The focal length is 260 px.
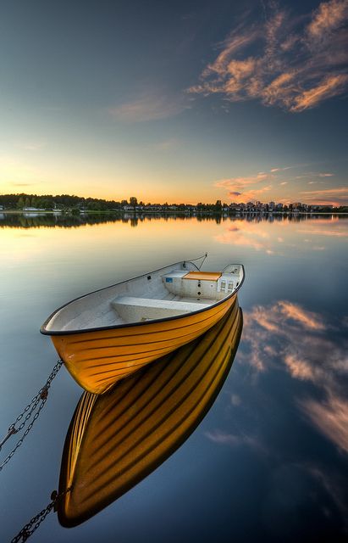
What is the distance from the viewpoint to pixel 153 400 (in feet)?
19.3

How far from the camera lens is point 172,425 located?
5.28m

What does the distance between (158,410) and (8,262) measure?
21258 mm

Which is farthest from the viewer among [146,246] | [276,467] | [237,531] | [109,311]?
[146,246]

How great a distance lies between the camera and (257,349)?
8.68 metres

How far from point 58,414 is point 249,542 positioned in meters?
4.30

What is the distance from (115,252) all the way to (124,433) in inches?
914

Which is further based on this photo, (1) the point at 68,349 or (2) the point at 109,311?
(2) the point at 109,311

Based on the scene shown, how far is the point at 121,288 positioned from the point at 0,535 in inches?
232

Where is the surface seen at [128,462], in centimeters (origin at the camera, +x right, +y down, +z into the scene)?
(-80, 335, 448)

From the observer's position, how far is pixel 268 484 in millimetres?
4348

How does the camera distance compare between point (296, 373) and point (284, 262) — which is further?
point (284, 262)

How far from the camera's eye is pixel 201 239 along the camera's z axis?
128 ft

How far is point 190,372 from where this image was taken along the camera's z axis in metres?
7.03

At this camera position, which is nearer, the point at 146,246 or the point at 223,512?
the point at 223,512

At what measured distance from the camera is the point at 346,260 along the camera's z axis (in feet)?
77.5

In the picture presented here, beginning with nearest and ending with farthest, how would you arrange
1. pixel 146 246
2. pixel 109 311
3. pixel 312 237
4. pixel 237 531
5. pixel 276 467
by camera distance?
1. pixel 237 531
2. pixel 276 467
3. pixel 109 311
4. pixel 146 246
5. pixel 312 237

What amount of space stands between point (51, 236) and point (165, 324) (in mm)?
38666

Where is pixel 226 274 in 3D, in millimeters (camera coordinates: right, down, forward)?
(2551, 144, 12422)

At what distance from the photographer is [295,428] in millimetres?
5543

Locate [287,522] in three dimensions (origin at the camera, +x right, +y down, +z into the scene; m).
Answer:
(1.68, 3.71, 3.79)

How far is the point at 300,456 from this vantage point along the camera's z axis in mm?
4859

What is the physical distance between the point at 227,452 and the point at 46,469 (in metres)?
3.31
